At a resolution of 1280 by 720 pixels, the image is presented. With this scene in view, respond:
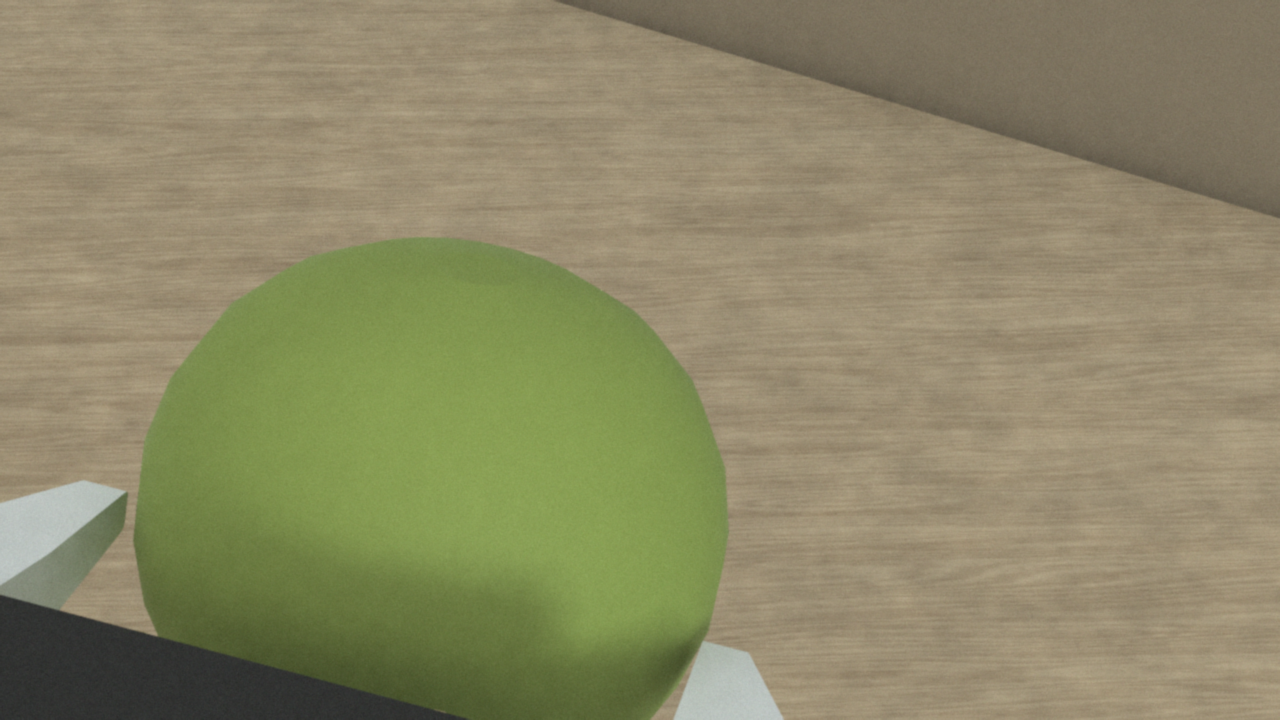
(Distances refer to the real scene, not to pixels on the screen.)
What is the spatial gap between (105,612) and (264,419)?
5.655ft

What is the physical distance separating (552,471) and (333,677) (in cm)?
3.6

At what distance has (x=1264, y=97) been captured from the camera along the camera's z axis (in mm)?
2433

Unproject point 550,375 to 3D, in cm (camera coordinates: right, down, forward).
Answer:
(-1.1, 0.2, 28.8)

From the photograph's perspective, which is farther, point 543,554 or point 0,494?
point 0,494

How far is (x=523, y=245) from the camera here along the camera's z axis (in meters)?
2.429

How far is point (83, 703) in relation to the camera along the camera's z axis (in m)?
0.233

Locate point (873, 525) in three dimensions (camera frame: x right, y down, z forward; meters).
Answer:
(0.206, 0.146, 2.056)

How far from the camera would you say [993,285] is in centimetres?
237.7

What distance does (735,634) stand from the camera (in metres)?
1.935

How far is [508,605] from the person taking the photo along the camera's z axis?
280 mm

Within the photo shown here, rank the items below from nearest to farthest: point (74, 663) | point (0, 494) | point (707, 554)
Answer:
point (74, 663), point (707, 554), point (0, 494)

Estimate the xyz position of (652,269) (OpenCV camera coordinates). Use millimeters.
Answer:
(13, -93, 2394)

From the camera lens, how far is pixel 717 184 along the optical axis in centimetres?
253.6

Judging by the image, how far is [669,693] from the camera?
1.021ft

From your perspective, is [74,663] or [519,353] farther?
[519,353]

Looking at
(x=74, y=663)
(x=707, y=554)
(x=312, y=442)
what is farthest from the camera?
(x=707, y=554)

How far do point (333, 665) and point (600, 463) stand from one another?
4.1 cm

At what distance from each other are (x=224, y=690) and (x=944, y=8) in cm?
242.1

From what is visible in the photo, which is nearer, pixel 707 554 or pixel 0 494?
pixel 707 554

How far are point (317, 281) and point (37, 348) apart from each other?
2038 millimetres

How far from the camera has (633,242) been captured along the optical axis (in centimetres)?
243.6

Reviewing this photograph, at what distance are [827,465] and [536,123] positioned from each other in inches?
27.36
